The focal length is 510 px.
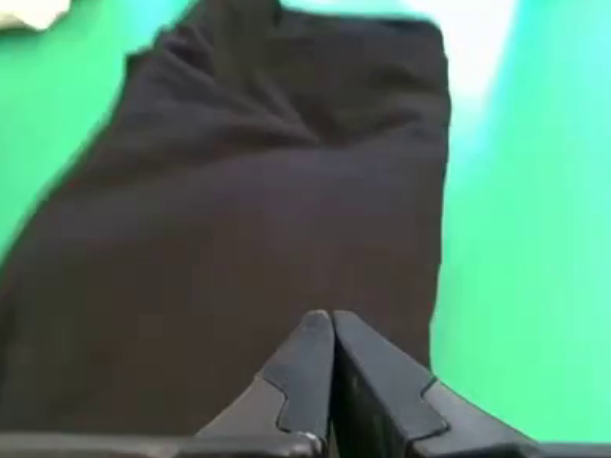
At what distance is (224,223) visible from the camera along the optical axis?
0.882 ft

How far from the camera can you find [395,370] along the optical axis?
7.7cm

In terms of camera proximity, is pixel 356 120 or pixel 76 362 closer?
pixel 76 362

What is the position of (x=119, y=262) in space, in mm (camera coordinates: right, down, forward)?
(-95, 17, 254)

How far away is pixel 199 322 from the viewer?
0.239 metres

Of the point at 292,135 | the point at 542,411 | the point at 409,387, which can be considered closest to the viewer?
the point at 409,387

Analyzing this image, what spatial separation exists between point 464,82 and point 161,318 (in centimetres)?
25.0

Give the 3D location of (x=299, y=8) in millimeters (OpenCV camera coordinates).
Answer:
(-6, -166, 392)

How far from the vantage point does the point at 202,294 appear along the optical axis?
247 mm

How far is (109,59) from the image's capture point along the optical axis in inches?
14.49

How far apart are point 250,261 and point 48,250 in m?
0.107

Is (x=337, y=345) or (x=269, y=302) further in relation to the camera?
(x=269, y=302)

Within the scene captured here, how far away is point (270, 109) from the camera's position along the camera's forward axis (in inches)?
12.81

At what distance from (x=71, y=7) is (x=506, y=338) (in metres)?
0.403

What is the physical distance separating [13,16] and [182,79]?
6.04 inches

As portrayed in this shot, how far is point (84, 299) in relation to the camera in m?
0.243

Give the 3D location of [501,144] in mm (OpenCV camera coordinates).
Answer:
(117, -50, 318)

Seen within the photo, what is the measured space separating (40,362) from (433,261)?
197 millimetres

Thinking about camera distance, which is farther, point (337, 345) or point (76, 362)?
point (76, 362)

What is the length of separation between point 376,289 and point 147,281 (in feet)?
0.373

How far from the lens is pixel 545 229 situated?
28.2 centimetres

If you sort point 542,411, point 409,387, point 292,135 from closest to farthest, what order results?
point 409,387, point 542,411, point 292,135

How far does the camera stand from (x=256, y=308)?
0.244m
